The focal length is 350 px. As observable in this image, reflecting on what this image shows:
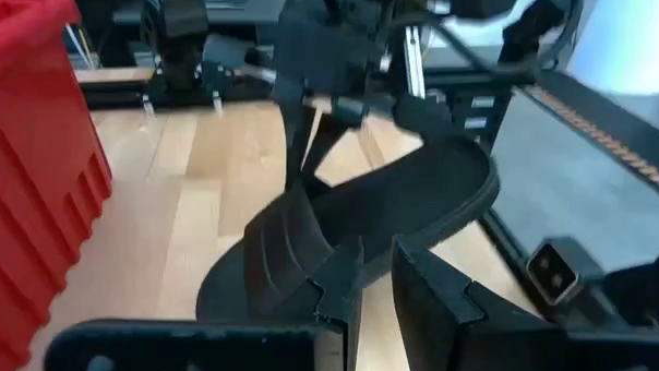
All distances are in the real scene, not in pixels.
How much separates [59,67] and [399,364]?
1.264 feet

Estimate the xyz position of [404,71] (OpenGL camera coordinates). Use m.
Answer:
(0.130, 0.197, -0.612)

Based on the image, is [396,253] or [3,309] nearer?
[396,253]

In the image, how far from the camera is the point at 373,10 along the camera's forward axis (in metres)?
0.236

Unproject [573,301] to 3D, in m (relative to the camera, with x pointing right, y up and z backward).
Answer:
(0.201, -0.096, -0.284)

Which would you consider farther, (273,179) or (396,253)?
(273,179)

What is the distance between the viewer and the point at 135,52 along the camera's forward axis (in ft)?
2.643

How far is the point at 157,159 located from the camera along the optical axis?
474mm

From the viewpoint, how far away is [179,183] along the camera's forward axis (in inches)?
17.13

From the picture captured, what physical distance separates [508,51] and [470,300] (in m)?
0.735

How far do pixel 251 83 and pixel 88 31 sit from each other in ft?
1.604

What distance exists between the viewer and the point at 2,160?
0.246 meters

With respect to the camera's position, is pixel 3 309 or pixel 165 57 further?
pixel 165 57

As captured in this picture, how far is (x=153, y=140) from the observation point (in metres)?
0.512

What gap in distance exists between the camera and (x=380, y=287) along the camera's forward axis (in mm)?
323

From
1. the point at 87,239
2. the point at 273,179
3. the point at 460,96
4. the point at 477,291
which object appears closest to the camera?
the point at 477,291

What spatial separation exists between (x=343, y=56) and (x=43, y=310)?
306mm

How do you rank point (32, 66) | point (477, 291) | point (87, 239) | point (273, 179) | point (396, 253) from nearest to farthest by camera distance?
point (477, 291) < point (396, 253) < point (32, 66) < point (87, 239) < point (273, 179)

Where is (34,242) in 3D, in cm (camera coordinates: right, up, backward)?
(-23.0, -4.5, -27.5)

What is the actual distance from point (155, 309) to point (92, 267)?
0.087m

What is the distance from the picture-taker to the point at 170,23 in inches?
19.16

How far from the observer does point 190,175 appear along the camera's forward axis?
450mm

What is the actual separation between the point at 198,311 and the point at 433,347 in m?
0.275
